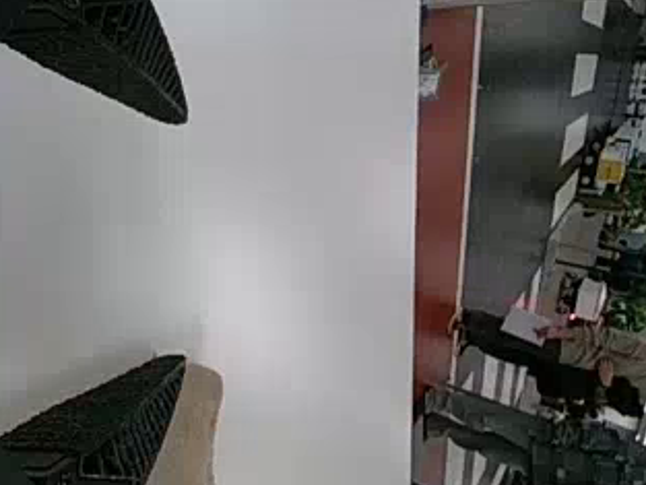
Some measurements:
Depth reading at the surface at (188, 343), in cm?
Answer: Its depth is about 36 centimetres.
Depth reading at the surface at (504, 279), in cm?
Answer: Its depth is about 440 centimetres.
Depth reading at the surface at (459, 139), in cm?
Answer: Its depth is about 289 centimetres.
